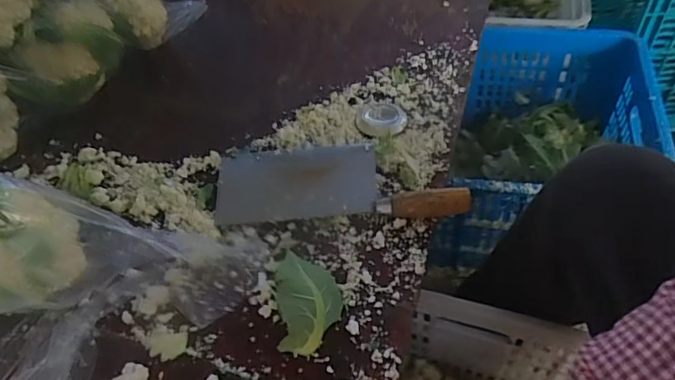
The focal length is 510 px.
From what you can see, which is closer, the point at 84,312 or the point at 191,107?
the point at 84,312

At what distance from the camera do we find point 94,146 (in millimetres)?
656

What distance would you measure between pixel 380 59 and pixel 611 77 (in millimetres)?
420

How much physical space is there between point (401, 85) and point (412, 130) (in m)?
0.083

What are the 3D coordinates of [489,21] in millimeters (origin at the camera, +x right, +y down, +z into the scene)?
(259, -286, 874)

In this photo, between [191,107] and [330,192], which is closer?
[330,192]

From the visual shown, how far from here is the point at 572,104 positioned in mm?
895

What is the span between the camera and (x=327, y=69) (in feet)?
2.309

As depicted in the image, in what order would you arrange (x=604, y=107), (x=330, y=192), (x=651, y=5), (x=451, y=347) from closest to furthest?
(x=330, y=192), (x=451, y=347), (x=651, y=5), (x=604, y=107)

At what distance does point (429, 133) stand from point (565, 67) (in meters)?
0.400

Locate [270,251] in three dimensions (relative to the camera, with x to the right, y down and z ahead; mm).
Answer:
(-70, 65, 540)

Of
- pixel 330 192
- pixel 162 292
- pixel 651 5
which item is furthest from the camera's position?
pixel 651 5

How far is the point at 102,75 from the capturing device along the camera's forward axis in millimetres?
679

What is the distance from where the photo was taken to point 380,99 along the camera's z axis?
663 mm

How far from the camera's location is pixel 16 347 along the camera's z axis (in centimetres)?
48.8

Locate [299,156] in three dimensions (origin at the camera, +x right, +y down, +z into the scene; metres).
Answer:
(-0.045, -0.040, 0.607)

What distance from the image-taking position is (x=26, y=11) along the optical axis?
0.577 metres

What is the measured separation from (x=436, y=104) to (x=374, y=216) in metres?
0.197

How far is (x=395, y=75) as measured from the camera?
27.17 inches

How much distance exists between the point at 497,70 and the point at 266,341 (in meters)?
0.685

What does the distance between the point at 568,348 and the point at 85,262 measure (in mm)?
520

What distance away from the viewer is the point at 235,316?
50.0 cm

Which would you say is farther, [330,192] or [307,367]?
[330,192]
